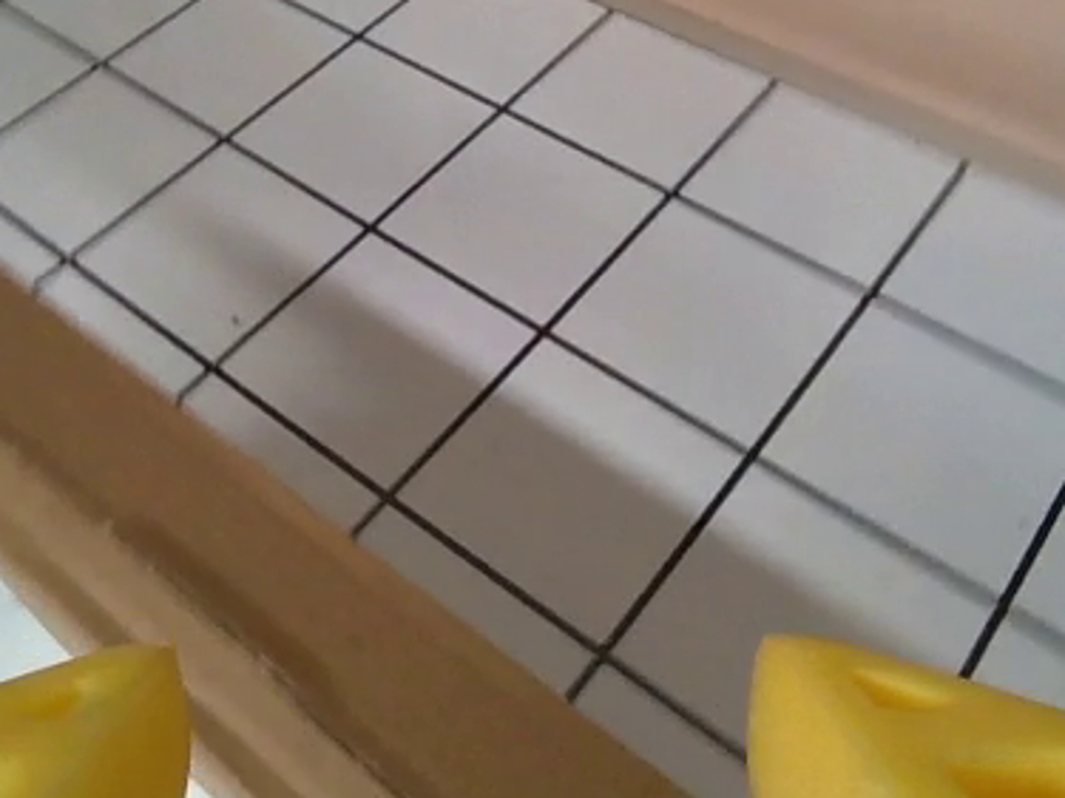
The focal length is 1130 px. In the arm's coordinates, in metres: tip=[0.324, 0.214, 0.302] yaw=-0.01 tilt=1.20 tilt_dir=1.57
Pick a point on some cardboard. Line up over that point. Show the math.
Cardboard: at (447, 793)
Going straight down, the gripper lands: below the picture
Offset right in the picture ≈ -0.006 m
Offset up in the picture ≈ 0.027 m
Picture right, in the arm's axes = (cos(yaw), sin(yaw)) = (cos(-0.01), sin(-0.01)) = (1.000, -0.010)
Picture up, in the arm's axes = (-sin(yaw), cos(yaw)) = (0.010, 1.000)
Move = offset right · picture right + offset up · picture up = -0.006 · (1.000, -0.010) + 0.027 · (0.010, 1.000) = (-0.006, 0.027) m
Goal = tip + move = (0.324, 0.214) + (-0.006, 0.027) = (0.318, 0.241) m
Distance to move = √((-0.006)² + 0.027²) = 0.028 m
Lined up before moving (within 0.02 m)? 0.028 ≥ 0.02, so no
